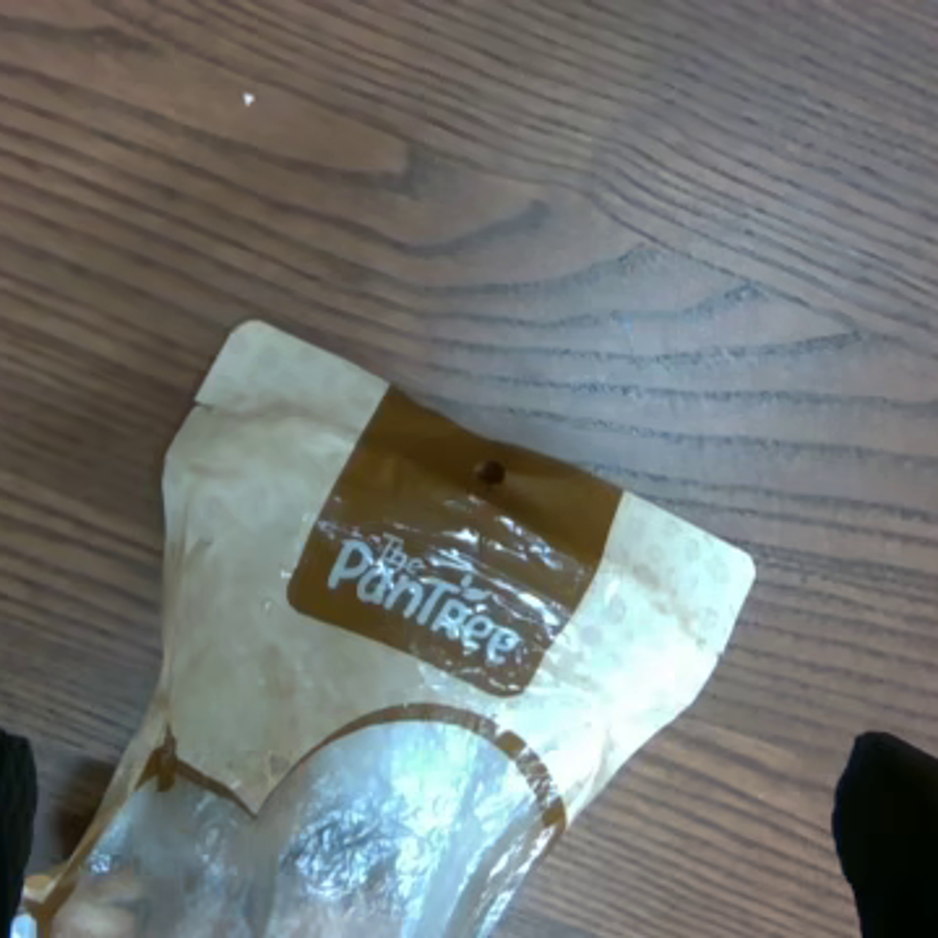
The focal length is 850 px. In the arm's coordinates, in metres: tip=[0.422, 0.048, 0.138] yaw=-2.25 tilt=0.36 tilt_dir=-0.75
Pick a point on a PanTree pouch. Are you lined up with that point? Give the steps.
PanTree pouch: pixel (452, 613)
Where the gripper would land: (413, 558)
Error right in the picture ≈ 0.011 m
Error up in the picture ≈ -0.015 m
Picture right, in the arm's axes = (cos(yaw), sin(yaw)) = (cos(-2.25), sin(-2.25)) = (-0.628, -0.778)
Picture up, in the arm's axes = (-sin(yaw), cos(yaw)) = (0.778, -0.628)
Move = error right × picture right + error up × picture up = 0.011 × (-0.628, -0.778) + (-0.015) × (0.778, -0.628) = (-0.019, 0.001) m
New position = tip + move = (0.422, 0.048) + (-0.019, 0.001) = (0.403, 0.049) m
Distance to move = √((-0.019)² + 0.001²) = 0.019 m
Lined up (within 0.02 m)? 0.019 < 0.02, so yes
